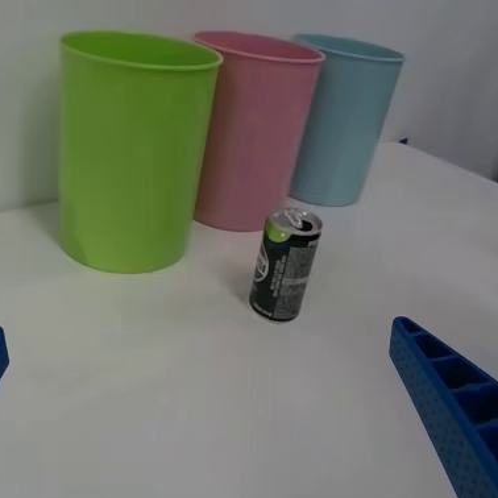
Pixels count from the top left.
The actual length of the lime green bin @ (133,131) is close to ten inches.
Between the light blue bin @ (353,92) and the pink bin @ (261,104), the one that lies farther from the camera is the light blue bin.
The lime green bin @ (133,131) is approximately five inches in width.
